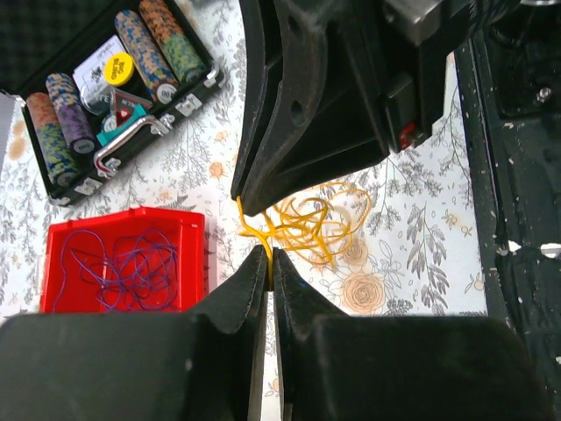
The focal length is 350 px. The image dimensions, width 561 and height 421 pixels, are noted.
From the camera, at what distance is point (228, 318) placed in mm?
73

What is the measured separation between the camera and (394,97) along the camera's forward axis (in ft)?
0.39

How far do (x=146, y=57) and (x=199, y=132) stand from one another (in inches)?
4.83

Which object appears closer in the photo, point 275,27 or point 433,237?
point 275,27

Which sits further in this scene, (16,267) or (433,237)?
(16,267)

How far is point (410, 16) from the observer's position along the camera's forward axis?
3.34 inches

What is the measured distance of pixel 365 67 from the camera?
0.10 metres

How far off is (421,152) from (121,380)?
0.37 meters

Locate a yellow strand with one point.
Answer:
(256, 235)

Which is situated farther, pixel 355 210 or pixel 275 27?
pixel 355 210

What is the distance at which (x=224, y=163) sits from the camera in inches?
16.90

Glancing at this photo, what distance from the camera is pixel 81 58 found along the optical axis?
1.731 feet

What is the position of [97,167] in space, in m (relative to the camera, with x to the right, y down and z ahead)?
(-0.224, -0.059, 0.435)

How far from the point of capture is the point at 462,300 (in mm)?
311

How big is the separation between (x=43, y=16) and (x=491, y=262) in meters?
0.65

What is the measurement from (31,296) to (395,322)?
0.60 metres

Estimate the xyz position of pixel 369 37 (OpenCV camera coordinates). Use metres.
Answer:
(0.027, -0.050, 0.096)

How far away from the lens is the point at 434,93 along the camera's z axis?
12.4cm
